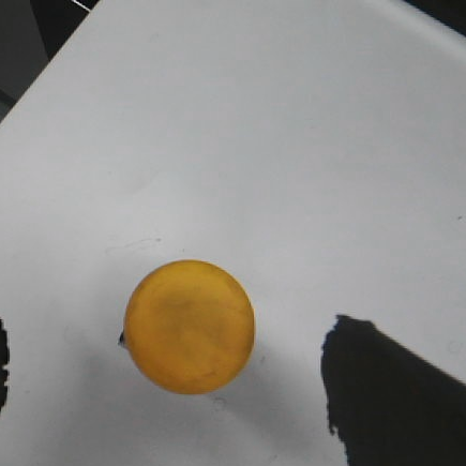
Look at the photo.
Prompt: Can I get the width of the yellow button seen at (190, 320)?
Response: I'd say 38 millimetres.

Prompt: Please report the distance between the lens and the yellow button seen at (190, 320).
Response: The camera is 151 millimetres from the yellow button seen at (190, 320).

